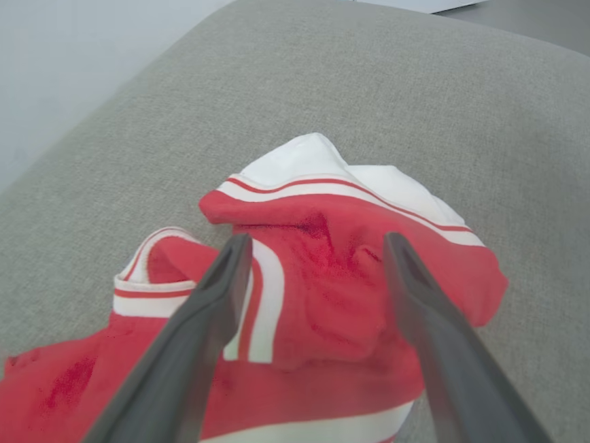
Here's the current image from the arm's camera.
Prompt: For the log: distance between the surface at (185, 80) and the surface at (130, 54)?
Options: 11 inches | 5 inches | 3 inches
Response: 11 inches

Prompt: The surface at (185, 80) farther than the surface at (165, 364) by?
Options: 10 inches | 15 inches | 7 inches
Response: 10 inches

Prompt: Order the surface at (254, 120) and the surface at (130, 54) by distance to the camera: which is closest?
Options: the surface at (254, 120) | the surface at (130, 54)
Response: the surface at (254, 120)

